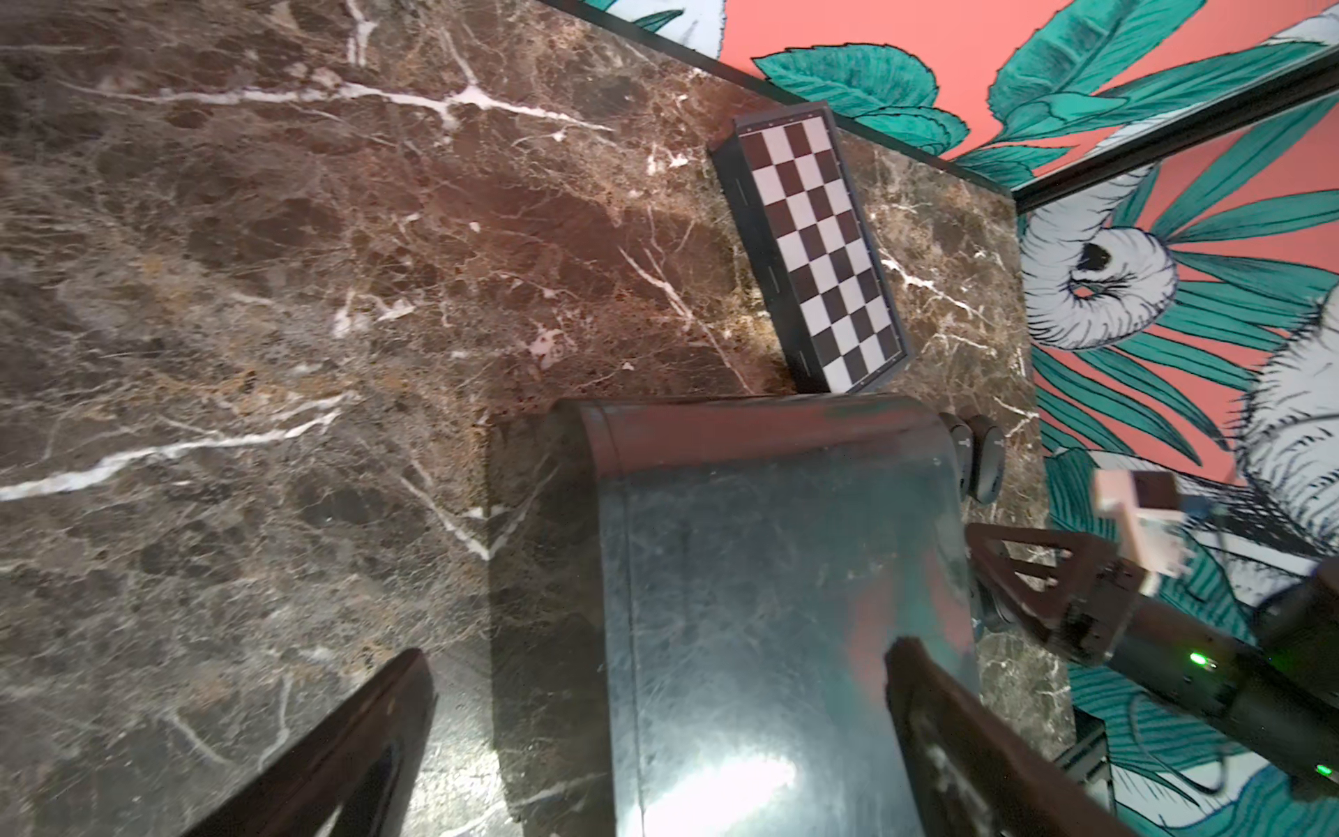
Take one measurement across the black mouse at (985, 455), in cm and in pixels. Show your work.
Physical size: about 9.4 cm
Opposite edges: (984, 415), (988, 502)
Size in pixels = sqrt((988 - 984)^2 + (502 - 415)^2) = 87 px
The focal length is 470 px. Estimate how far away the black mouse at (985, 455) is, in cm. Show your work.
Depth = focal length * physical size / size in pixels = 470 * 9.4 / 87 = 50.8 cm
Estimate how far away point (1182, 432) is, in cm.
59.2
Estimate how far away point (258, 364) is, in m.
0.249
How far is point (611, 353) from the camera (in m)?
0.349
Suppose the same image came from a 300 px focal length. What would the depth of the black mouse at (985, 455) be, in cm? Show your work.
Depth = focal length * physical size / size in pixels = 300 * 9.4 / 87 = 32.4 cm
